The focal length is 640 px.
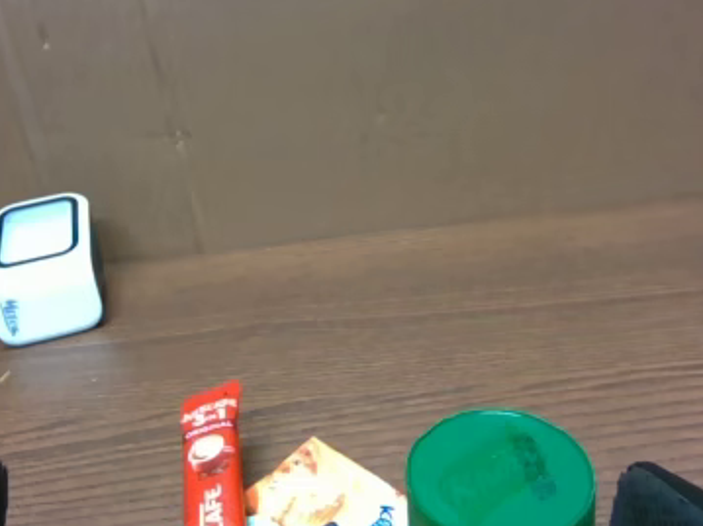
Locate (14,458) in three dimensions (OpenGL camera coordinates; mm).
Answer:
(-211, -123, -385)

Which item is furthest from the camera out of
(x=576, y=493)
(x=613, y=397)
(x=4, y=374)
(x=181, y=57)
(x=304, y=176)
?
(x=304, y=176)

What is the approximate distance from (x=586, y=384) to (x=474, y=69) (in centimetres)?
30.0

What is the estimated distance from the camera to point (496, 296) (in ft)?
1.611

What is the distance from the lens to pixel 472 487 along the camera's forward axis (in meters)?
0.219

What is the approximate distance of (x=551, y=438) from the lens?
234mm

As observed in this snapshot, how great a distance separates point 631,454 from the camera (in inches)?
13.14

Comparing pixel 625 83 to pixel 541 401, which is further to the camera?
pixel 625 83

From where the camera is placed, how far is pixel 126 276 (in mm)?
612

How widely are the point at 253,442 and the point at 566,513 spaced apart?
8.38 inches

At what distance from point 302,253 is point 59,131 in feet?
0.855

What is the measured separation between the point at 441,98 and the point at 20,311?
1.320 ft

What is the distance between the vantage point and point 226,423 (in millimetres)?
318

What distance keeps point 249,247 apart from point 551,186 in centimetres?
29.7

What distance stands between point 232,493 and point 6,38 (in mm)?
485

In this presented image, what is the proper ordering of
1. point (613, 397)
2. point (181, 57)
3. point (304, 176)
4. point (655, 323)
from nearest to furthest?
point (613, 397) < point (655, 323) < point (181, 57) < point (304, 176)

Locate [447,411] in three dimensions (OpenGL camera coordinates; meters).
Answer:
(0.056, -0.088, -0.379)

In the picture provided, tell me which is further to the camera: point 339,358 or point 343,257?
point 343,257

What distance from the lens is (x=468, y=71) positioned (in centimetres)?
56.1

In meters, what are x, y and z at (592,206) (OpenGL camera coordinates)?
(0.227, 0.054, -0.615)

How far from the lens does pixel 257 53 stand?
1.829 feet

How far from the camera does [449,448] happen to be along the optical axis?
23.7 centimetres

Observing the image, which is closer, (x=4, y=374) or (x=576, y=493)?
(x=576, y=493)
